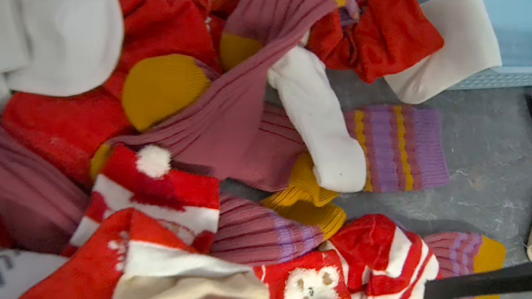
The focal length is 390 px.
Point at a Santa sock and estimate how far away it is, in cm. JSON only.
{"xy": [137, 182], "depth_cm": 23.5}
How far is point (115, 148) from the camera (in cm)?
23.4
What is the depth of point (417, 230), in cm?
37.9
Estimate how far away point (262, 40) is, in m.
0.278
